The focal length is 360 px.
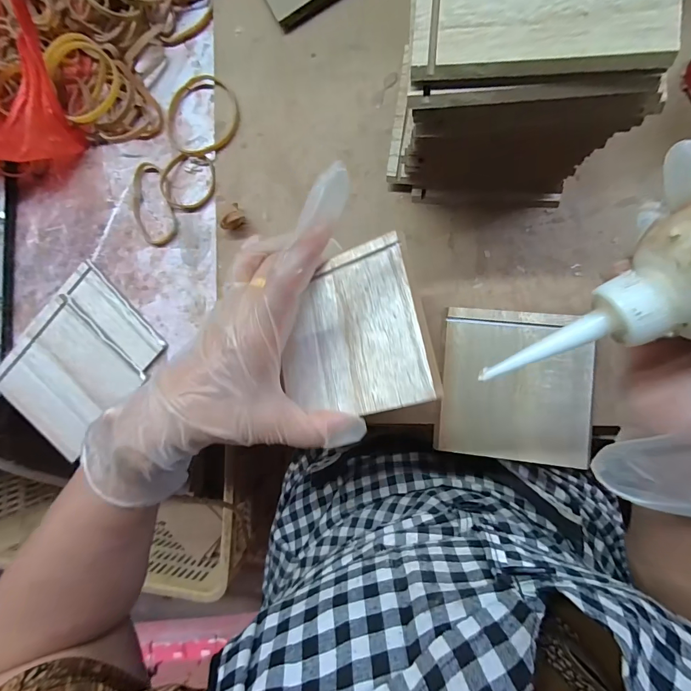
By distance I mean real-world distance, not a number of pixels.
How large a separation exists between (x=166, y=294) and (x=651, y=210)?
0.333 metres

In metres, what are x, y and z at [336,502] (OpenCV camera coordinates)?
(-0.007, 0.141, 0.321)

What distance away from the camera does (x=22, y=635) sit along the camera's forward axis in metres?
0.212

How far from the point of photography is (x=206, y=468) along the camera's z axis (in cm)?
73.1

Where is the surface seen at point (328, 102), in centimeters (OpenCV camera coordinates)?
(-1.4, -20.2, 29.6)

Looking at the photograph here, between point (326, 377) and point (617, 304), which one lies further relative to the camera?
point (326, 377)

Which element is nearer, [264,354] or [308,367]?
[264,354]

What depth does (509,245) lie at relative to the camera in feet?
0.888

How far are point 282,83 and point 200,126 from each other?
0.081 m

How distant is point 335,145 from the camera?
29.5 cm

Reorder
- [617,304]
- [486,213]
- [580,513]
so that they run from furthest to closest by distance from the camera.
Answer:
[580,513]
[486,213]
[617,304]

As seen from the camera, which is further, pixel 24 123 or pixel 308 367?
pixel 24 123

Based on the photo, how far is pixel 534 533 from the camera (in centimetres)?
27.5

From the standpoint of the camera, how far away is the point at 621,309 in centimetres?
14.4

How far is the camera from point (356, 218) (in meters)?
0.286

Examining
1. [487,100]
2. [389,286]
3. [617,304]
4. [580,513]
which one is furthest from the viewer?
[580,513]

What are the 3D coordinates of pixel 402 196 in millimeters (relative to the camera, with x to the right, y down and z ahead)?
(45, -119, 284)

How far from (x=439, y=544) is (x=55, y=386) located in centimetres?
34.4

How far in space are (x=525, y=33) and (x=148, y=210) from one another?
305 mm

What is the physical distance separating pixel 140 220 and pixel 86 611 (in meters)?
0.295

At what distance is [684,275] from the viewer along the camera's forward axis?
0.132 metres

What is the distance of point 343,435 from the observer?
21.4 centimetres

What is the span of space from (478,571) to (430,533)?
6.2 cm
